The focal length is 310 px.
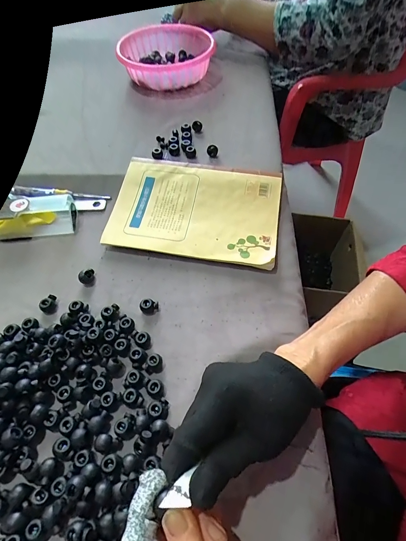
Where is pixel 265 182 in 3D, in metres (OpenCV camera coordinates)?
(0.081, -0.114, 0.404)

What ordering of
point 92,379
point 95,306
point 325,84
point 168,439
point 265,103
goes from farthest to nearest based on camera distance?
1. point 325,84
2. point 265,103
3. point 95,306
4. point 92,379
5. point 168,439

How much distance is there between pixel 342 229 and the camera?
0.857 meters

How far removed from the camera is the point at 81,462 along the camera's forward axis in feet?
0.827

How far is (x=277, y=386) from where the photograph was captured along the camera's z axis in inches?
8.90

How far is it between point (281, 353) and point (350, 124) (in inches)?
26.23

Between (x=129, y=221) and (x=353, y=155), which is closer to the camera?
(x=129, y=221)

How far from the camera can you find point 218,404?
210 mm

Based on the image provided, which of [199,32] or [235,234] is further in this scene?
[199,32]

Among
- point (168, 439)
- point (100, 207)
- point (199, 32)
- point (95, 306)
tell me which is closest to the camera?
point (168, 439)

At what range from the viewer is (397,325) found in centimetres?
29.4

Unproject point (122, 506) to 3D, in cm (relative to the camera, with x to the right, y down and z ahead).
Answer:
(-6.0, 17.5, 23.2)

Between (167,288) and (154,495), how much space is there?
0.196 meters

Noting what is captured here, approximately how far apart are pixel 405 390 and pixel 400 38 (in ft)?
2.328

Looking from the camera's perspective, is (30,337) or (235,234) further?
(235,234)

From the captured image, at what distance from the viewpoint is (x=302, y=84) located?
24.81 inches

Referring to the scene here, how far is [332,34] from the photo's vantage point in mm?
499

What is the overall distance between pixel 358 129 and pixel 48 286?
75.1 centimetres

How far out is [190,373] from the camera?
0.964 ft

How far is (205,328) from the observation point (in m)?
0.321

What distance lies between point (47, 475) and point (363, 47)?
2.619 ft

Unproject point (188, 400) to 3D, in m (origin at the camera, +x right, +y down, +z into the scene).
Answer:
(-0.013, 0.116, 0.278)

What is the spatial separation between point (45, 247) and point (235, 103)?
1.192ft
